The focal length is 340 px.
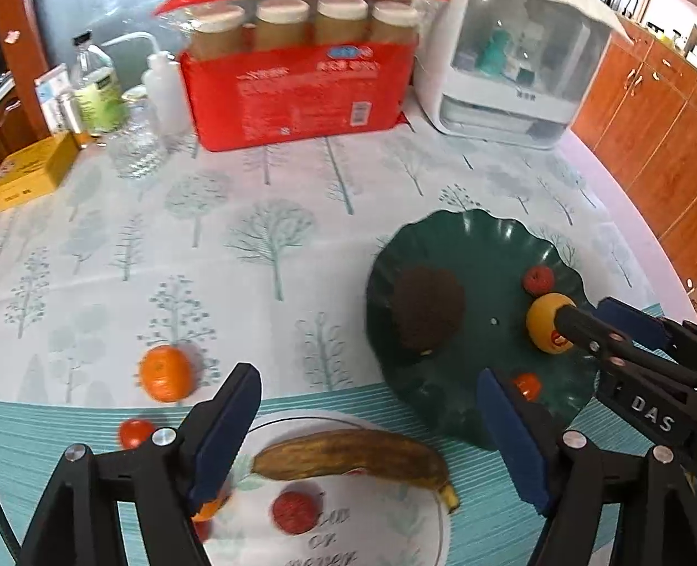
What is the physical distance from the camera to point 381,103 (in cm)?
40.5

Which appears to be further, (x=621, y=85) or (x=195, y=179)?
(x=621, y=85)

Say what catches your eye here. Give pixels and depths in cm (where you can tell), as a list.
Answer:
- browned banana [357,459]: 20.9 cm
- yellow box [30,171]
- lychee [293,512]: 19.1 cm
- tangerine [167,373]: 22.6 cm
- half-hidden orange fruit [210,509]
- small tomato [136,431]: 20.5 cm

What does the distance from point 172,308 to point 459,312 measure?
255mm

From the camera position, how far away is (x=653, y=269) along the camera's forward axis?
14.40 inches

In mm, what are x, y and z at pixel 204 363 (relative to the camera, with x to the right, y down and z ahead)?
(-123, 68, 267)

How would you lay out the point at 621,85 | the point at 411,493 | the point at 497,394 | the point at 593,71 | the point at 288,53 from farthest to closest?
1. the point at 621,85
2. the point at 593,71
3. the point at 288,53
4. the point at 411,493
5. the point at 497,394

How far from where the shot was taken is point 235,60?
29.0 cm

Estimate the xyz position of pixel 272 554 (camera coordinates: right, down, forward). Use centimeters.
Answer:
(-5.9, 20.2, 19.0)

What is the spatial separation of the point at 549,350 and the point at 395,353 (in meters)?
0.14

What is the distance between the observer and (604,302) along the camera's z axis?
18.0 cm

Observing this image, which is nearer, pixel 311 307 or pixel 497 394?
pixel 497 394

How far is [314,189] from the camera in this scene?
0.38 m

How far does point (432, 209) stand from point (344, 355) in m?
0.20

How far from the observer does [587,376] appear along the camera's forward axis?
253mm

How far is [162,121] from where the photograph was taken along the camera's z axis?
15.35 inches

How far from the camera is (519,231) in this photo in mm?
339

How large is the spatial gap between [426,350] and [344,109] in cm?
31.8
